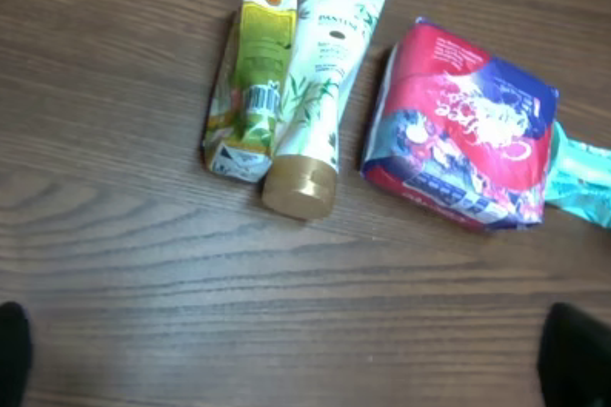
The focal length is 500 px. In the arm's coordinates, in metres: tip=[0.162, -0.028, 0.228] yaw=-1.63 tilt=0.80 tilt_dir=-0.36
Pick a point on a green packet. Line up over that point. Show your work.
Green packet: pixel (597, 190)
Where the gripper would land: (161, 315)
Error right in the image ≈ 0.339 m
Error up in the image ≈ 0.099 m
Image right, in the arm's axes = (cos(yaw), sin(yaw)) = (cos(-1.63), sin(-1.63)) = (-0.059, -0.998)
Image up, in the arm's axes = (-sin(yaw), cos(yaw)) = (0.998, -0.059)
Move = error right × image right + error up × image up = 0.339 × (-0.059, -0.998) + 0.099 × (0.998, -0.059) = (0.079, -0.344) m
New position = tip + move = (0.162, -0.028) + (0.079, -0.344) = (0.241, -0.372) m
Distance to move = √(0.079² + (-0.344)²) = 0.353 m
Lined up to begin with (within 0.02 m)? 0.353 ≥ 0.02, so no
